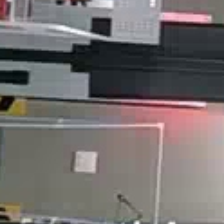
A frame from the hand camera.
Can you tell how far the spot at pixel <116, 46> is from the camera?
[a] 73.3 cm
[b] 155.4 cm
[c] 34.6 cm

[b]

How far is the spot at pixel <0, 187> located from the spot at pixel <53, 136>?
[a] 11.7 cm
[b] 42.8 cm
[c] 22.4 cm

[b]

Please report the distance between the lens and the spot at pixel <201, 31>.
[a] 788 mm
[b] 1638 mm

[b]

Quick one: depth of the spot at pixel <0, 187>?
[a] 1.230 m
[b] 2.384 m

[b]

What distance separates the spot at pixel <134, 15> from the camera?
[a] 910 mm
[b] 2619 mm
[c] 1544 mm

[c]

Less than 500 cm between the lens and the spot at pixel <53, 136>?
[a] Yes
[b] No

[a]

